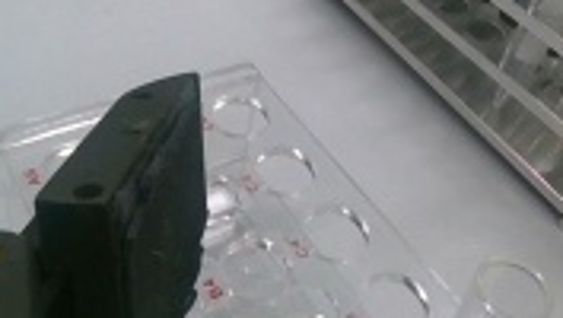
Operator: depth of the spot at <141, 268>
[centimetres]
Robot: 7.8 cm.
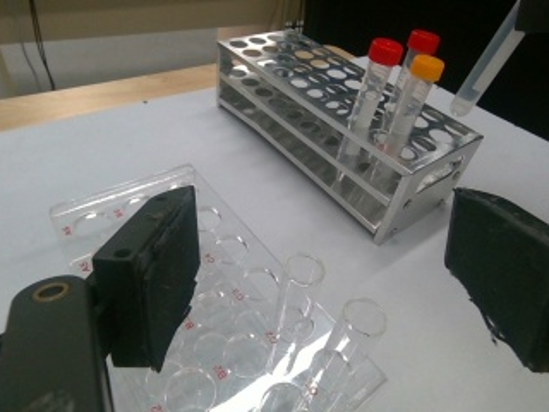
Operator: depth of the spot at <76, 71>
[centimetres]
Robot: 190.5 cm.
